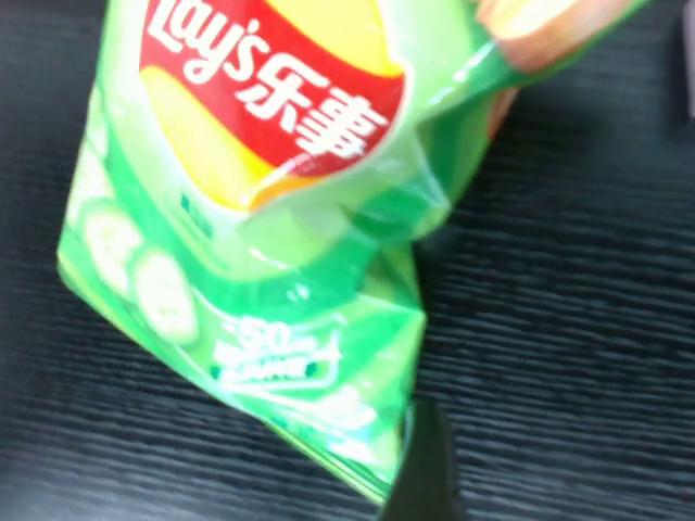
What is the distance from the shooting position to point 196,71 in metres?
0.16

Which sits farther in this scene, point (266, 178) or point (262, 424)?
point (262, 424)

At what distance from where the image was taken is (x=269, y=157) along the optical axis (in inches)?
6.30

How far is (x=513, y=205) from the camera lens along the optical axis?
232 mm

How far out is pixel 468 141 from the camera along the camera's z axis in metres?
0.17

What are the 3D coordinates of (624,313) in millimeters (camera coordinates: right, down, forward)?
(94, 13, 222)

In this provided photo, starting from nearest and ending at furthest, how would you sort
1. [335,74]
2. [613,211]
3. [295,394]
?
1. [335,74]
2. [295,394]
3. [613,211]

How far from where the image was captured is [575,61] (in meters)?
0.23

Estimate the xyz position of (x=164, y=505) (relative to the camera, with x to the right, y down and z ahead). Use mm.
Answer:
(-67, 85, 246)

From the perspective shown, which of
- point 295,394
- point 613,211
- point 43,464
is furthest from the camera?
point 43,464

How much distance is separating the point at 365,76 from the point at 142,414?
16.0 cm

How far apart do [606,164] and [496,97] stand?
8.1 centimetres

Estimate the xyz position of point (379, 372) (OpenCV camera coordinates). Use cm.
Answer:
(1.0, 3.0, 20.4)

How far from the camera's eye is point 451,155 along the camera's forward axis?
172 millimetres

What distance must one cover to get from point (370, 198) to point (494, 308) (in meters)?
0.08

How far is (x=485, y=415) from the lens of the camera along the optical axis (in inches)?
8.96

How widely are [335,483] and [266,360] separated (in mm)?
69

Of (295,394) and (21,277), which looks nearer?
(295,394)

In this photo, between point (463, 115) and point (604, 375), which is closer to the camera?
point (463, 115)

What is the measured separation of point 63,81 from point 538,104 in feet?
0.59

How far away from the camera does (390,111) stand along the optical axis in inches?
6.06

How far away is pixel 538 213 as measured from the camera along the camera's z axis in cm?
23.0

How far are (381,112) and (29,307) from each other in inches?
6.92
